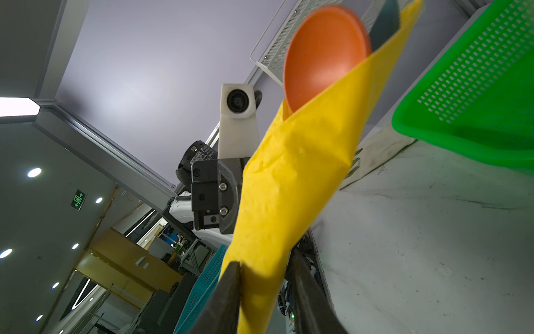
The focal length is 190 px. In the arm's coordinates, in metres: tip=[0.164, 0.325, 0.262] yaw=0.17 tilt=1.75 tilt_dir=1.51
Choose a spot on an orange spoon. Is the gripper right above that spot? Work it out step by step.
Orange spoon: at (331, 44)
Where the gripper would land: below the picture
Error right in the picture ≈ 0.087 m
Error up in the picture ≈ -0.014 m (as if seen from straight overhead; perspective puts the point's pixel above the landing spot)
Picture right, in the arm's axes = (cos(yaw), sin(yaw)) = (cos(0.17), sin(0.17)) = (0.986, 0.169)
Picture up, in the arm's axes = (-sin(yaw), cos(yaw)) = (-0.169, 0.986)
Move = error right · picture right + error up · picture up = 0.087 · (0.986, 0.169) + (-0.014) · (-0.169, 0.986) = (0.088, 0.001) m
Goal = tip + move = (0.164, 0.325) + (0.088, 0.001) = (0.252, 0.326) m
Distance to move = √(0.088² + 0.001²) = 0.088 m
Lined up (within 0.02 m)? 0.088 ≥ 0.02, so no
